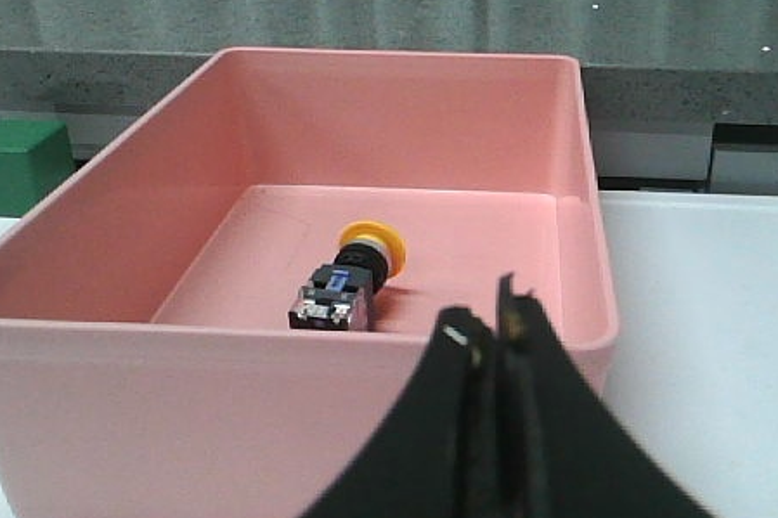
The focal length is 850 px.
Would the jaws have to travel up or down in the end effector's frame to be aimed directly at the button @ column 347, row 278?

down

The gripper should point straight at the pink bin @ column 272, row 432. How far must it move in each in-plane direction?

75 millimetres left, 132 millimetres down

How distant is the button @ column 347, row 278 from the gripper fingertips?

317 millimetres

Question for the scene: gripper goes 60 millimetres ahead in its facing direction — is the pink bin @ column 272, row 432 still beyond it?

yes

